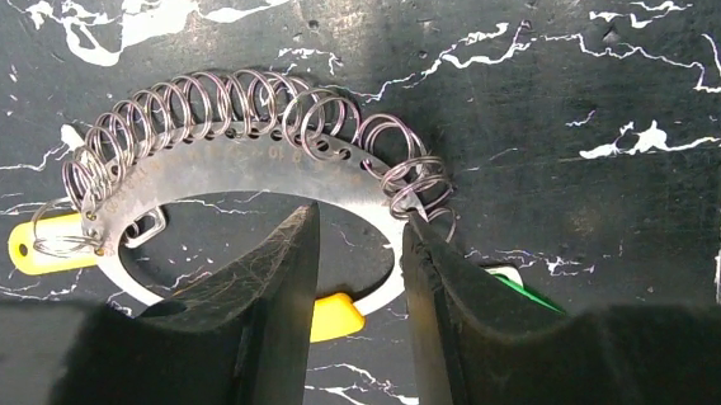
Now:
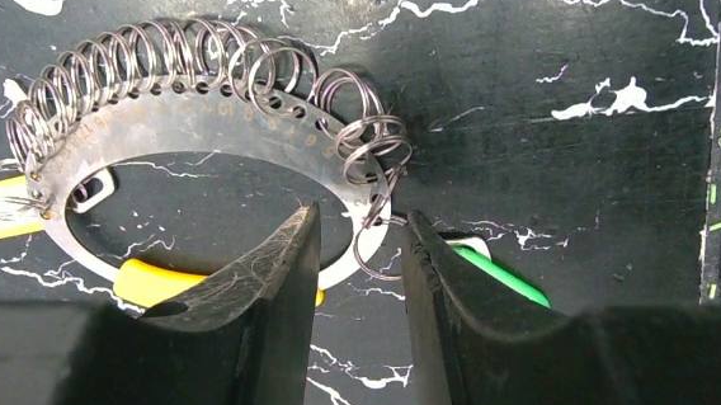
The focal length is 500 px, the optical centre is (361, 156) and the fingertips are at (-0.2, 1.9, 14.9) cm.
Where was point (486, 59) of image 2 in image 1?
[520, 105]
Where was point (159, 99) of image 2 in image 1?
[212, 144]
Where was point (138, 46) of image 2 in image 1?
[192, 95]
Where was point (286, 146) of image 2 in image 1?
[332, 185]
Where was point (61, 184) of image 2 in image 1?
[115, 223]
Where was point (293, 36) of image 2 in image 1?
[340, 85]
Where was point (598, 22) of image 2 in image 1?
[623, 72]
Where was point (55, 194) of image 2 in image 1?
[109, 232]
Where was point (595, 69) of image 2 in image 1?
[620, 113]
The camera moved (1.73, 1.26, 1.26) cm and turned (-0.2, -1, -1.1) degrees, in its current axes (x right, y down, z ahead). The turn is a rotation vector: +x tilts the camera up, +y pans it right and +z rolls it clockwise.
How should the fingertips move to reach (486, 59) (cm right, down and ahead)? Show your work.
Match in image 1: (520, 105)
Lens distortion: small
With the camera's turn undone = (520, 105) rotated by (0.2, 1, 1.1) degrees = (531, 106)
Parallax in y = 106 - 59 = 47 px
Pixels from centre = 106 - 156 = -50 px
Depth = (focal length * move down - pixels from centre * move ahead) / parallax = (500 * 1.26 - (-50) * 1.26) / 47 = (630 - (-63)) / 47 = 693 / 47 = 14.7 cm
Right of the camera = (x - centre x) * depth / focal length = (486 - 361) * 14.7 / 500 = 3.7 cm
Down from the camera = (y - centre y) * depth / focal length = (59 - 156) * 14.7 / 500 = -2.9 cm
From the fingertips = (right, down, depth) - fingertips = (3.7, -2.9, 14.7) - (-0.2, 1.9, 14.9) = (3.9, -4.8, -0.2) cm
Is that point where the fingertips would close? no
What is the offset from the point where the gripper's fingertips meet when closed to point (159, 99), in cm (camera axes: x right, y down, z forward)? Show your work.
Match in image 1: (212, 144)
Lens distortion: small
With the camera's turn undone = (212, 144) rotated by (0.2, 1, 1.1) degrees = (222, 140)
Parallax in x = 222 - 159 = 63 px
Pixels from centre = 222 - 361 = -139 px
Depth = (focal length * move right - pixels from centre * move ahead) / parallax = (500 * 1.73 - (-139) * 1.26) / 63 = (865 - (-175.14)) / 63 = 1040.14 / 63 = 16.5 cm
Right of the camera = (x - centre x) * depth / focal length = (159 - 361) * 16.5 / 500 = -6.7 cm
Down from the camera = (y - centre y) * depth / focal length = (99 - 156) * 16.5 / 500 = -1.9 cm
From the fingertips = (right, down, depth) - fingertips = (-6.7, -1.9, 16.5) - (-0.2, 1.9, 14.9) = (-6.5, -3.8, 1.6) cm
Is that point where the fingertips would close? no
